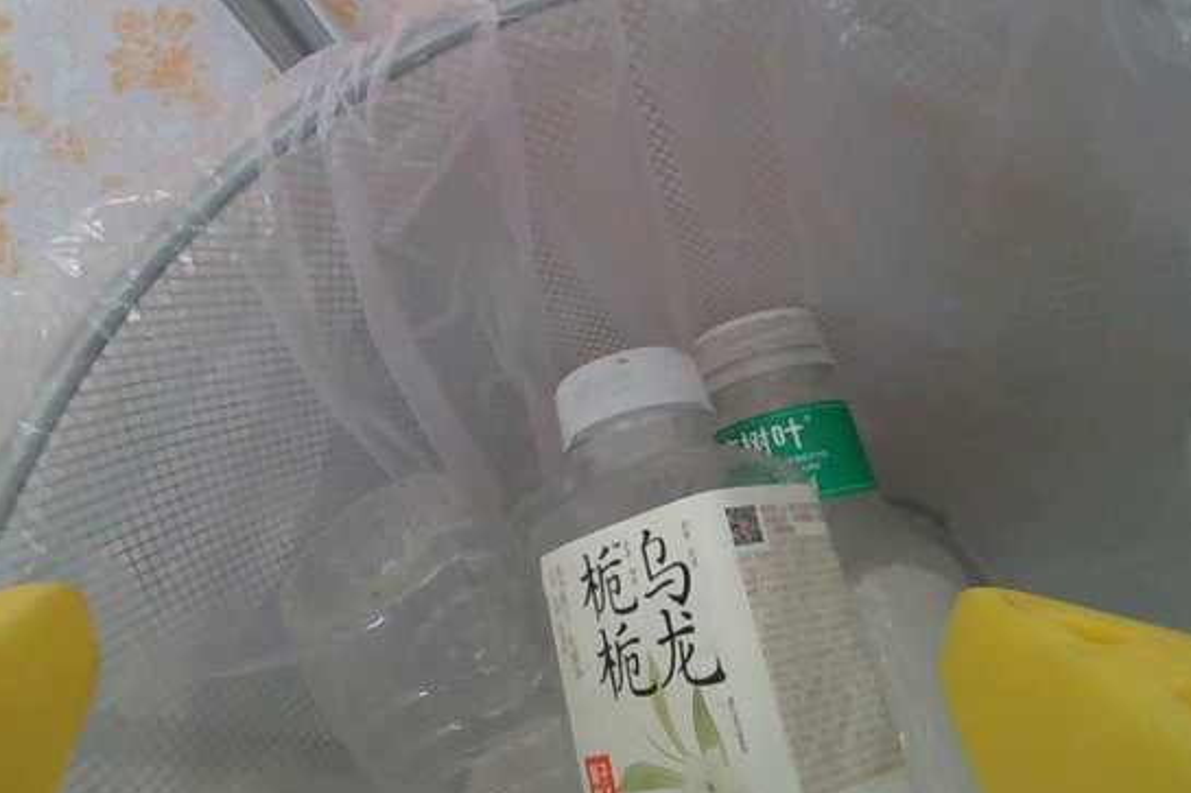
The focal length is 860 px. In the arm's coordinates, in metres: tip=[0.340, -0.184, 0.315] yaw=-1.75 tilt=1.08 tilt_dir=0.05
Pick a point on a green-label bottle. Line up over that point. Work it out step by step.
Green-label bottle: at (796, 440)
Spot straight below the gripper: (715, 731)
Gap right in the image ~ 0.024 m
Gap up in the image ~ 0.075 m
Image right, in the arm's axes = (cos(yaw), sin(yaw)) = (cos(-1.75), sin(-1.75)) = (-0.178, -0.984)
Image up, in the arm's axes = (-sin(yaw), cos(yaw)) = (0.984, -0.178)
Move = gap right * image right + gap up * image up = 0.024 * (-0.178, -0.984) + 0.075 * (0.984, -0.178) = (0.070, -0.037) m
Goal = tip + move = (0.340, -0.184) + (0.070, -0.037) = (0.410, -0.221) m
Length of the move = sqrt(0.070**2 + (-0.037)**2) = 0.079 m
Lined up to begin with (within 0.02 m)? 0.079 >= 0.02, so no
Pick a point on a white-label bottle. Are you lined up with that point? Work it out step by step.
White-label bottle: at (704, 652)
Spot straight below the gripper: (715, 731)
Gap right in the image ~ 0.000 m
Gap up in the image ~ 0.014 m
Image right, in the arm's axes = (cos(yaw), sin(yaw)) = (cos(-1.75), sin(-1.75)) = (-0.178, -0.984)
Image up, in the arm's axes = (-sin(yaw), cos(yaw)) = (0.984, -0.178)
Move = gap right * image right + gap up * image up = 0.000 * (-0.178, -0.984) + 0.014 * (0.984, -0.178) = (0.014, -0.002) m
Goal = tip + move = (0.340, -0.184) + (0.014, -0.002) = (0.354, -0.186) m
Length of the move = sqrt(0.014**2 + (-0.002)**2) = 0.014 m
Lined up (within 0.02 m)? 0.014 < 0.02, so yes
